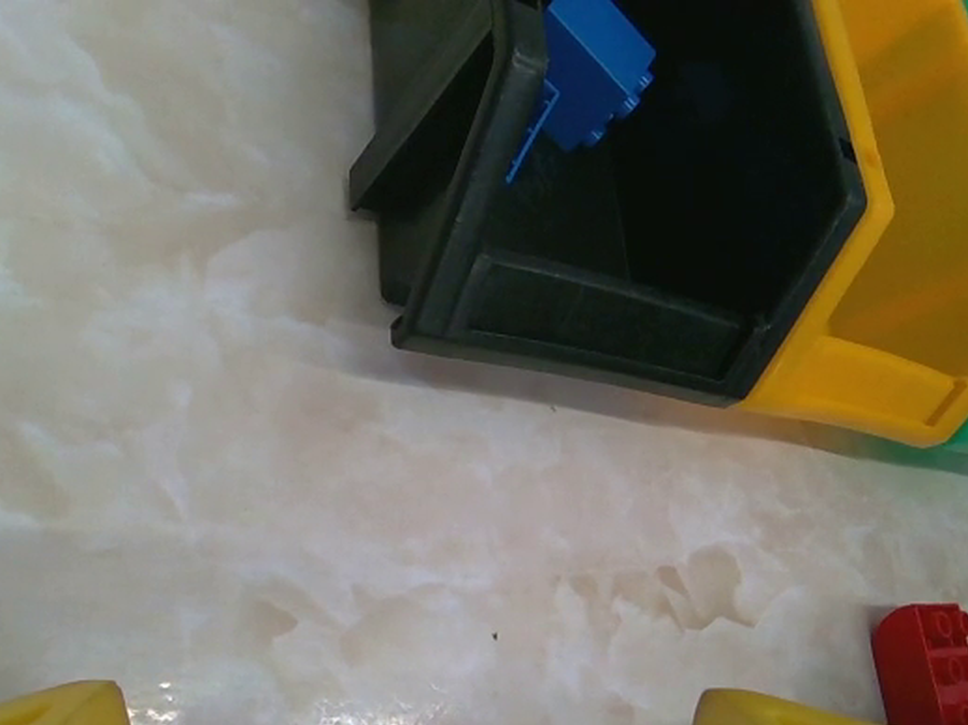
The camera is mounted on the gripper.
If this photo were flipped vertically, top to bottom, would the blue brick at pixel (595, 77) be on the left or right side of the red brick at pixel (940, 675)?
left

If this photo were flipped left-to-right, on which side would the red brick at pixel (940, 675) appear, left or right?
left

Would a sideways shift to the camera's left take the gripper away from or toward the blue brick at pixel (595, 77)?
away from

